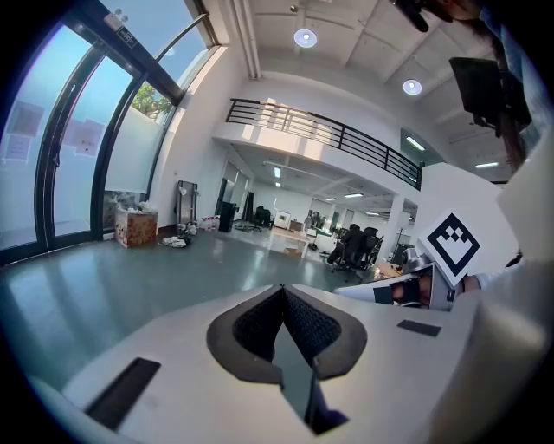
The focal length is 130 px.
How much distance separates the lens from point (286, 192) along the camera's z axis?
546.5cm

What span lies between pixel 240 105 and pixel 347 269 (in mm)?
4655

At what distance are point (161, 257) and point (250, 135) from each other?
9.271 ft

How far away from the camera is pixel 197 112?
1792 mm

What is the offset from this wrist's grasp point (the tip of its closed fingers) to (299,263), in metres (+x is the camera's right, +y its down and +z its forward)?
(0.405, 0.786, 2.446)

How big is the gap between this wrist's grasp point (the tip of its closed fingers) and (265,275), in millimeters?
1830

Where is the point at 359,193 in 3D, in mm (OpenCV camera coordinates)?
(2758, -943, 4006)

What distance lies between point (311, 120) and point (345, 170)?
1.462 meters

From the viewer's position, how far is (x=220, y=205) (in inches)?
175.69

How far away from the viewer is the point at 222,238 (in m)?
2.767

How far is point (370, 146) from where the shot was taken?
266.2cm

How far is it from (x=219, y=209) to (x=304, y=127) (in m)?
3.622

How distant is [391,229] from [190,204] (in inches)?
188.43

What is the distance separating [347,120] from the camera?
2594 millimetres

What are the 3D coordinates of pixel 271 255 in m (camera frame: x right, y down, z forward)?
(-0.147, 0.694, 2.631)

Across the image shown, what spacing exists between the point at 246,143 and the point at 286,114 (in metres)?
1.211

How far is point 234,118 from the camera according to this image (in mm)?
2667

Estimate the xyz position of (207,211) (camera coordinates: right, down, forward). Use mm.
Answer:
(-1989, -289, 3397)

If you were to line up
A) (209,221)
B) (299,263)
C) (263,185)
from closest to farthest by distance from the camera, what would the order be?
(299,263) < (209,221) < (263,185)

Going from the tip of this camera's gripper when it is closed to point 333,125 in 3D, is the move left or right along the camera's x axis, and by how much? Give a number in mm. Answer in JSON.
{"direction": "right", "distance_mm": 1335}

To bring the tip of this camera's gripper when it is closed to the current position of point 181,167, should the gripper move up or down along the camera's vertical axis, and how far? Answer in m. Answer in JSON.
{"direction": "up", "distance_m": 1.061}

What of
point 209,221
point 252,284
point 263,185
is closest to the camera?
point 252,284

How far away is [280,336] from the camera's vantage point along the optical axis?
0.860 metres

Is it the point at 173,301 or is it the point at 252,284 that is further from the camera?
the point at 252,284

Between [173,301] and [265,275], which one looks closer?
[173,301]

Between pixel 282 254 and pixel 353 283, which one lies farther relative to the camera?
pixel 282 254

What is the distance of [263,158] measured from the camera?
4.051 meters
